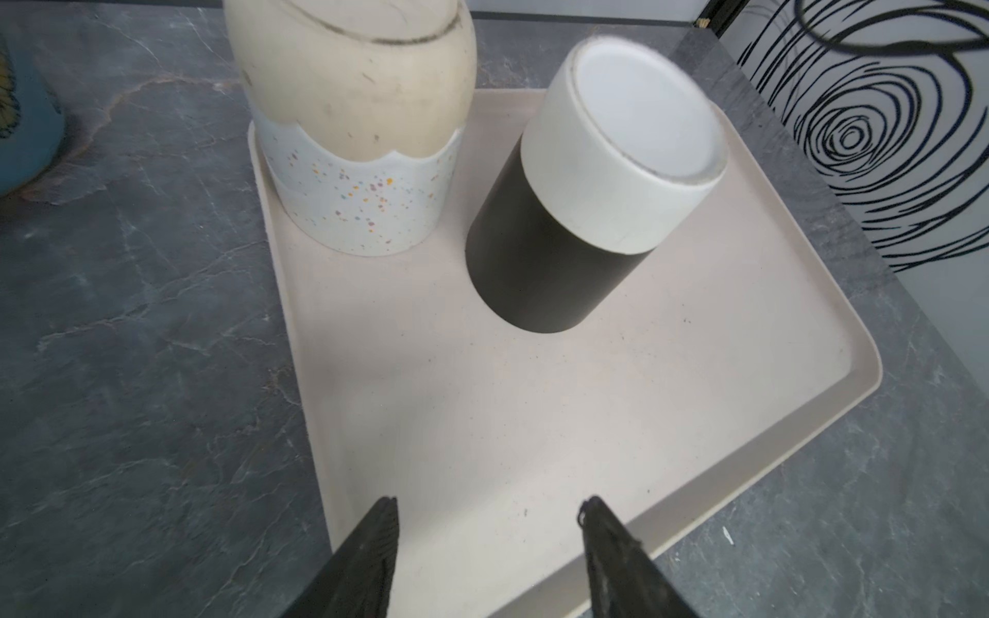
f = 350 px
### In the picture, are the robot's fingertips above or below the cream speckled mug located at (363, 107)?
Below.

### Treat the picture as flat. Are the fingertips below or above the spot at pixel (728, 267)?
Below.

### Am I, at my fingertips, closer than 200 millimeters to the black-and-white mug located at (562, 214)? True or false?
True.

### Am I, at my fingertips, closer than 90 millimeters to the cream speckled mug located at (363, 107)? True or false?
False.

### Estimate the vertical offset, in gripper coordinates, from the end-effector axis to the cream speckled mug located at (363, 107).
93 millimeters up.

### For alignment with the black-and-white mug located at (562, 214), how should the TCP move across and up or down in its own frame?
29 millimeters right; 60 millimeters up.

